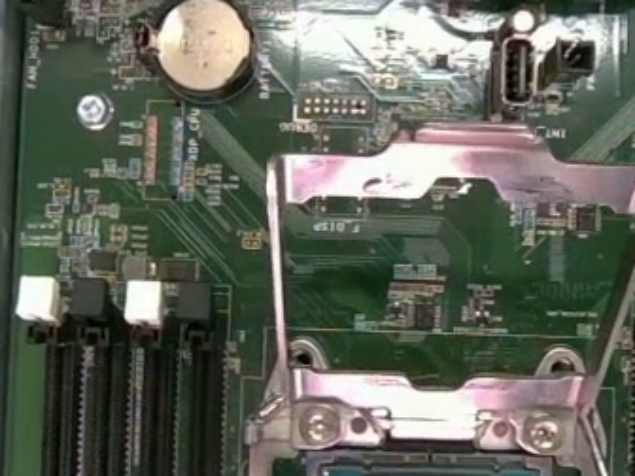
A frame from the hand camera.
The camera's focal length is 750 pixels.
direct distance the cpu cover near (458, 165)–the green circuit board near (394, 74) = 0.024 m
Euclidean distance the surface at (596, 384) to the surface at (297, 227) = 0.072 m
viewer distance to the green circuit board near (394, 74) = 0.163 m
